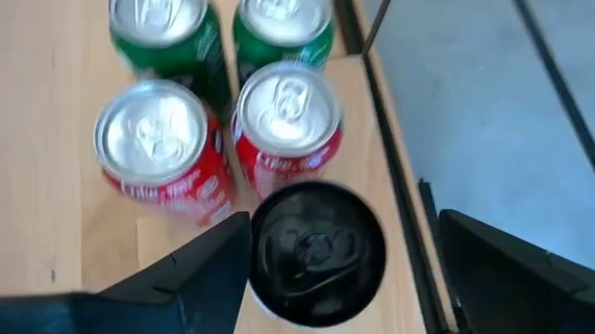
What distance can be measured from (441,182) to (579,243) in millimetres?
561

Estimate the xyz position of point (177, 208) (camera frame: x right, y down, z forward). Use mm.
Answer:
(-67, 23, 192)

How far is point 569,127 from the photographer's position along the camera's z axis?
135.6 cm

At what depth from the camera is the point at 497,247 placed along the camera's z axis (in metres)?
0.08

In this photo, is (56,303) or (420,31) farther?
(420,31)

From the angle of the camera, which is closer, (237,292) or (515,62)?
(237,292)

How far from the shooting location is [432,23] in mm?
1484

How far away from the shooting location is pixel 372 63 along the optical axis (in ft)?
1.20

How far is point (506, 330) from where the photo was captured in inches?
2.80

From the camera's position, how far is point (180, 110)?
0.583ft

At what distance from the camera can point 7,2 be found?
15.40 inches

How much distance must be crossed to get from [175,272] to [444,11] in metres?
1.76

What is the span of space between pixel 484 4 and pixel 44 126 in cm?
180.9

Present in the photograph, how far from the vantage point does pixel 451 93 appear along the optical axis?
1359 millimetres

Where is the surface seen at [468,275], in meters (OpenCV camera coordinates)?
(0.044, 0.028, 0.085)

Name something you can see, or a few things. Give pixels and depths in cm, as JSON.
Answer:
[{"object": "slim dark-topped can", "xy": [315, 251], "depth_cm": 12.3}]

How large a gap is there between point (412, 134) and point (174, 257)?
129.2 centimetres

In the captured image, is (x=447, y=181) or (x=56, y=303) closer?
(x=56, y=303)
